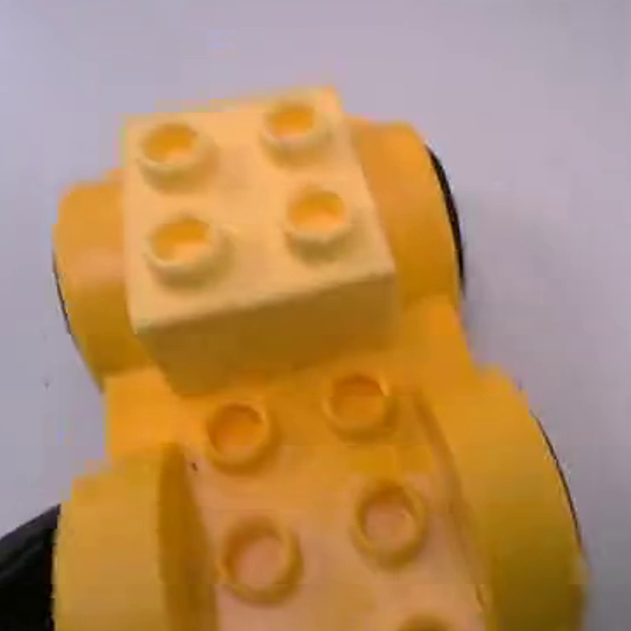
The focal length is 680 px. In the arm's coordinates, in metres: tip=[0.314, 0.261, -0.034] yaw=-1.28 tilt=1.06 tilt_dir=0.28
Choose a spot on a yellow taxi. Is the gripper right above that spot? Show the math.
Yellow taxi: at (326, 470)
Going straight down, the gripper lands at: (411, 536)
Gap right in the picture ≈ -0.010 m
Gap up in the picture ≈ 0.004 m
Picture right, in the arm's axes = (cos(yaw), sin(yaw)) = (cos(-1.28), sin(-1.28)) = (0.287, -0.958)
Picture up, in the arm's axes = (-sin(yaw), cos(yaw)) = (0.958, 0.287)
Move = gap right · picture right + gap up · picture up = -0.010 · (0.287, -0.958) + 0.004 · (0.958, 0.287) = (0.001, 0.011) m
Goal = tip + move = (0.314, 0.261) + (0.001, 0.011) = (0.315, 0.272) m
Distance to move = √(0.001² + 0.011²) = 0.011 m
Lined up (within 0.02 m)? 0.011 < 0.02, so yes
